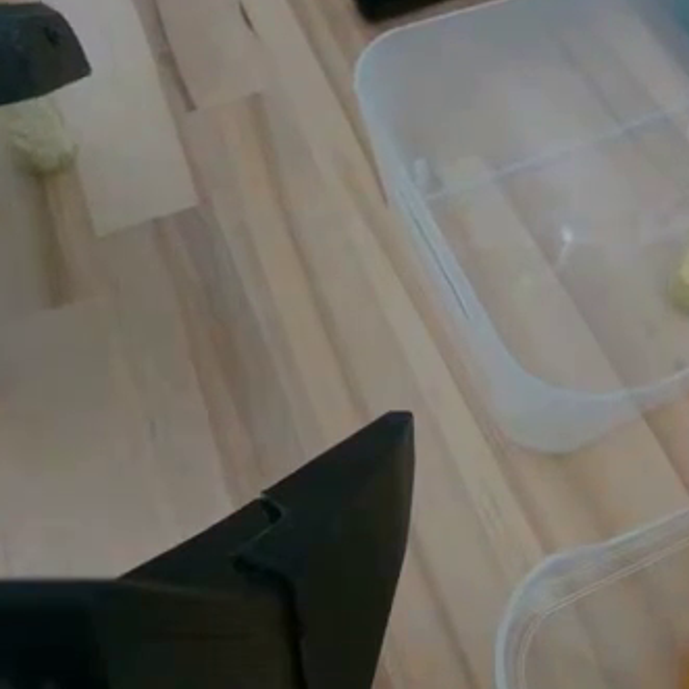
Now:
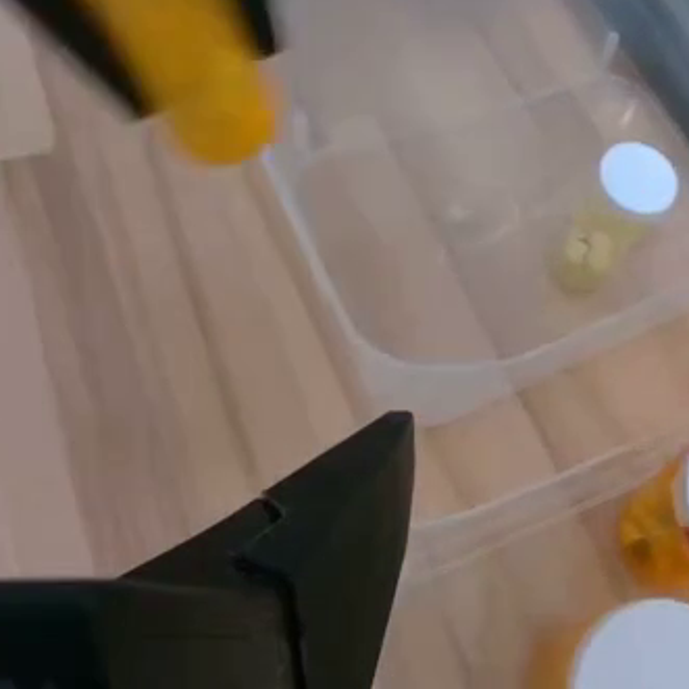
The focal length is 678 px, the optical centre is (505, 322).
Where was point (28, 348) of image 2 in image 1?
[188, 392]
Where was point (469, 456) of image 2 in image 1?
[602, 482]
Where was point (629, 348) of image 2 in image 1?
out of view
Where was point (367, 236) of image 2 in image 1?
[486, 271]
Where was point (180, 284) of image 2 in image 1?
[317, 325]
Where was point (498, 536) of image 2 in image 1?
[637, 559]
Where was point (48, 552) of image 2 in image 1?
hidden
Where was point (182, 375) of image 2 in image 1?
[327, 412]
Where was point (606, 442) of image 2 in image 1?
out of view
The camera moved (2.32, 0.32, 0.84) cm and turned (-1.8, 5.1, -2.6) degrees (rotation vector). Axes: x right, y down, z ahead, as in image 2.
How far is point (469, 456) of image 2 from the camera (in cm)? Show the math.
Same point in image 1: (602, 482)
Lens distortion: small
Without the rotation = (602, 482) rotated by (1.8, -5.1, 2.6) degrees = (534, 461)
Shift in x = 534 - 469 = 65 px
Pixels from centre = 534 - 505 = 29 px
Depth = (focal length * move right - pixels from centre * move ahead) / shift = (678 * 2.32 - 29 * 0.84) / 65 = (1572.96 - 24.36) / 65 = 1548.6 / 65 = 23.8 cm
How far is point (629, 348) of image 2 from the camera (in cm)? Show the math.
Same point in image 1: out of view, so can't triangulate
Depth by eye ≈ 26.3 cm
